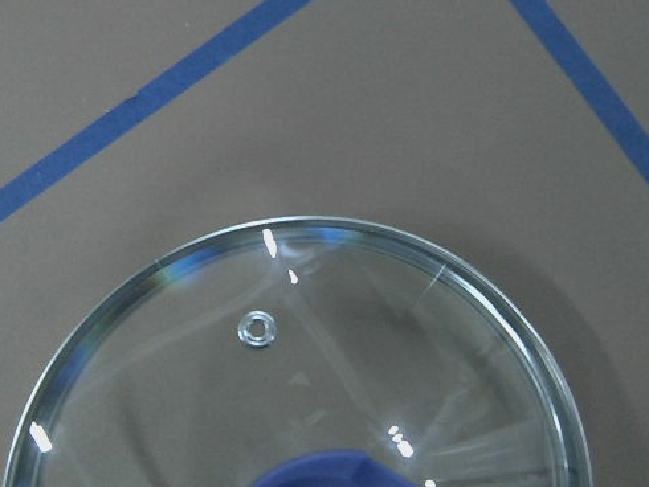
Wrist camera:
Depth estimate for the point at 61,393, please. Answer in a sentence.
The point at 61,393 appears at a camera distance of 215 millimetres.
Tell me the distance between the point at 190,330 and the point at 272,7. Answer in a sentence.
In the real scene, the point at 190,330 and the point at 272,7 are separated by 120 millimetres, point to point.
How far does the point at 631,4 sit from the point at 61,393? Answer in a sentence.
A string stretched from the point at 61,393 to the point at 631,4 would measure 245 millimetres.
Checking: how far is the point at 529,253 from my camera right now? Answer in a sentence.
Measured from the camera, the point at 529,253 is 222 millimetres away.
